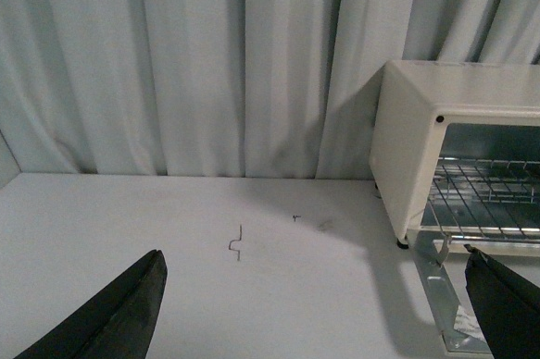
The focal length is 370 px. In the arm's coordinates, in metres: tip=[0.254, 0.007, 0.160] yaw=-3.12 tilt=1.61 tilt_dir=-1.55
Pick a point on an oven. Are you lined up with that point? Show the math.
Oven: pixel (423, 133)
Spot straight below the gripper: below the picture
Gap right in the picture ≈ 0.151 m
Gap up in the picture ≈ 0.283 m
Picture right, in the arm's axes = (cos(yaw), sin(yaw)) = (cos(-3.12), sin(-3.12)) = (-1.000, -0.022)
Picture up, in the arm's axes = (-sin(yaw), cos(yaw)) = (0.022, -1.000)
Move = gap right × picture right + gap up × picture up = 0.151 × (-1.000, -0.022) + 0.283 × (0.022, -1.000) = (-0.145, -0.286) m
New position = tip + move = (0.254, 0.007) + (-0.145, -0.286) = (0.109, -0.279) m
Length of the move = √((-0.145)² + (-0.286)²) = 0.321 m
Lined up (within 0.02 m)? 0.321 ≥ 0.02, so no
